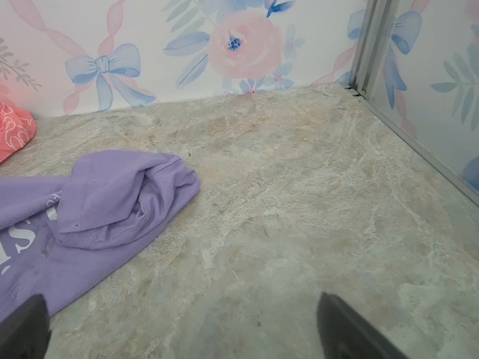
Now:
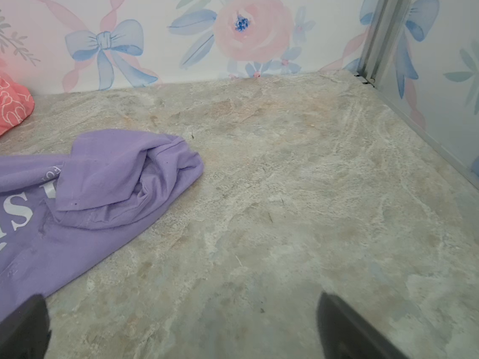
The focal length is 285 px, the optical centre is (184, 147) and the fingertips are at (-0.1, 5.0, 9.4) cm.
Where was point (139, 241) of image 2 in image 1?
[139, 259]
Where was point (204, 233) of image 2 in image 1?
[201, 249]
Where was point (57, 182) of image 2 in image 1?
[58, 206]
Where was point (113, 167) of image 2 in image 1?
[112, 188]
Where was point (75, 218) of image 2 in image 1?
[76, 239]
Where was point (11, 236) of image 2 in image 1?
[15, 259]
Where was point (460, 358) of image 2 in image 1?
out of view
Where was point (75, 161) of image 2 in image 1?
[75, 184]
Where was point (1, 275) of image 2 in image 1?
[6, 296]
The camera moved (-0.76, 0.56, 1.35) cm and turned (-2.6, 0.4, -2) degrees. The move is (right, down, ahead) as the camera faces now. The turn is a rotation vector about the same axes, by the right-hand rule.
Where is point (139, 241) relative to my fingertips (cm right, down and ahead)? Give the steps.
Match in image 1: (139, 259)
Lens distortion: small
Corrected for the turn = (139, 259) rotated by (2.6, -0.4, 2) degrees = (134, 243)
Disparity in x = 134 - 139 = -5 px, too small to triangulate
Estimated depth ≈ 29.1 cm
Right of the camera ≈ -4.6 cm
Down from the camera ≈ 9.0 cm
From the fingertips = (right, down, depth) - fingertips = (-4.6, 9.0, 29.1) - (-0.1, 5.0, 9.4) = (-4.5, 4.0, 19.7) cm
Between the fingers? no
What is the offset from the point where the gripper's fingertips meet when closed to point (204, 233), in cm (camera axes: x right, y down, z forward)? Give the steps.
Match in image 1: (201, 249)
Lens distortion: small
Corrected for the turn = (201, 249) rotated by (2.6, -0.4, 2) degrees = (195, 235)
Disparity in x = 195 - 204 = -9 px, too small to triangulate
Estimated depth ≈ 29.4 cm
Right of the camera ≈ 2.0 cm
Down from the camera ≈ 8.3 cm
From the fingertips = (right, down, depth) - fingertips = (2.0, 8.3, 29.4) - (-0.1, 5.0, 9.4) = (2.1, 3.3, 20.0) cm
Between the fingers? no
